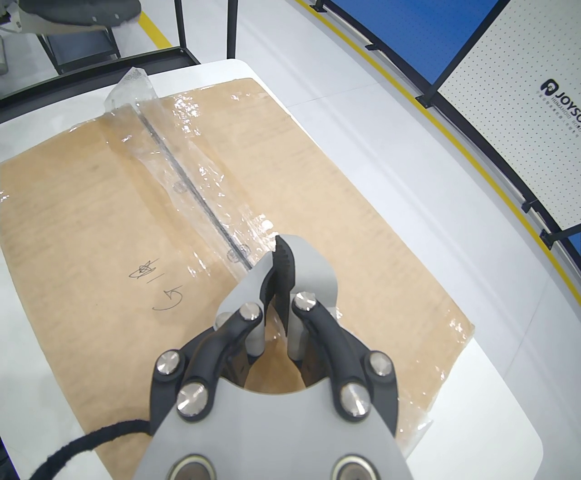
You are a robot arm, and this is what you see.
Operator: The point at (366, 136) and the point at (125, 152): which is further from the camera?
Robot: the point at (366, 136)
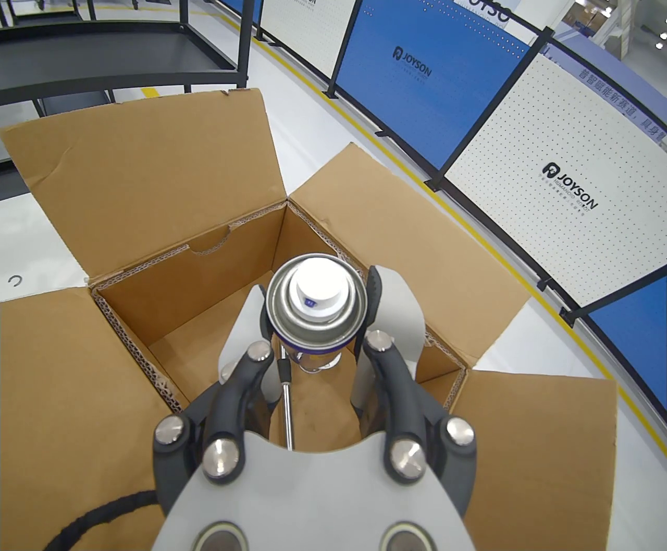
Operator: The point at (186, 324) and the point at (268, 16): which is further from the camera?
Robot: the point at (268, 16)
